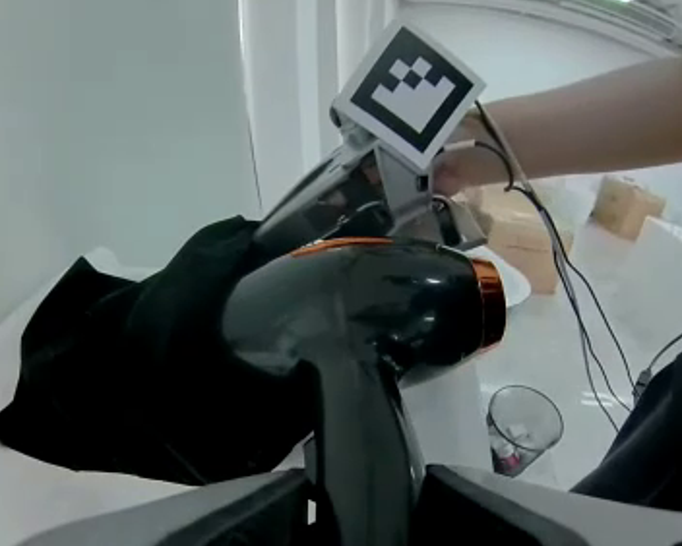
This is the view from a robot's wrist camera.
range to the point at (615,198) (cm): 278
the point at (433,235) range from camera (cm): 22
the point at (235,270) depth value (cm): 23
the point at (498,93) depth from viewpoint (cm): 332
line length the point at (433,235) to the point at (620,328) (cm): 237
